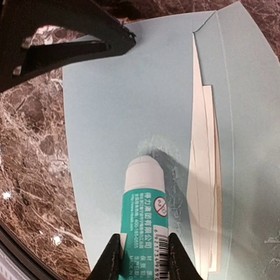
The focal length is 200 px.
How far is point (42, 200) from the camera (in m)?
0.15
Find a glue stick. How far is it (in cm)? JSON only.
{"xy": [144, 204], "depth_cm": 8.7}
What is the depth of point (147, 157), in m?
0.11
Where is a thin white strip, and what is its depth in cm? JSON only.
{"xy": [202, 175], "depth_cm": 11.0}
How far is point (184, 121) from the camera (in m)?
0.11
